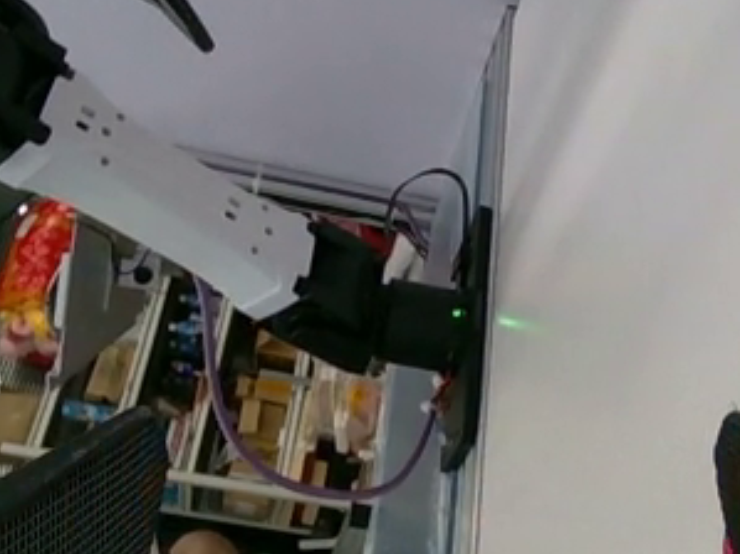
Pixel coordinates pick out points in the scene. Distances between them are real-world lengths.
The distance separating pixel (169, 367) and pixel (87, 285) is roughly 3437 mm.
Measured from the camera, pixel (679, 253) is 338 mm away.
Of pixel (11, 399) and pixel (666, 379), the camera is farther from pixel (11, 399).
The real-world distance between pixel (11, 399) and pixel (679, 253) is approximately 4508 mm.
